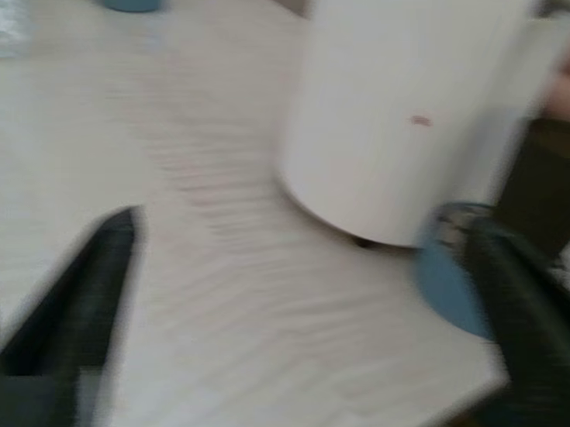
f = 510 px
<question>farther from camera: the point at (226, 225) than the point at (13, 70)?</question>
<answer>no</answer>
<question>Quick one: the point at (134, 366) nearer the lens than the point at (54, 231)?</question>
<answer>yes</answer>
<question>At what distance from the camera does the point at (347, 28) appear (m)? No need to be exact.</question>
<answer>about 0.42 m</answer>
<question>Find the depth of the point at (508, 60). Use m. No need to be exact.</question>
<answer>about 0.39 m</answer>
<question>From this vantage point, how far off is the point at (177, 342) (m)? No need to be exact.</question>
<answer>about 0.38 m</answer>
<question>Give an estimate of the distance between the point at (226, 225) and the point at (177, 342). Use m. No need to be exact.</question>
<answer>about 0.16 m</answer>
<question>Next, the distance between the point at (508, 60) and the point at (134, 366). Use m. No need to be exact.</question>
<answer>about 0.36 m</answer>
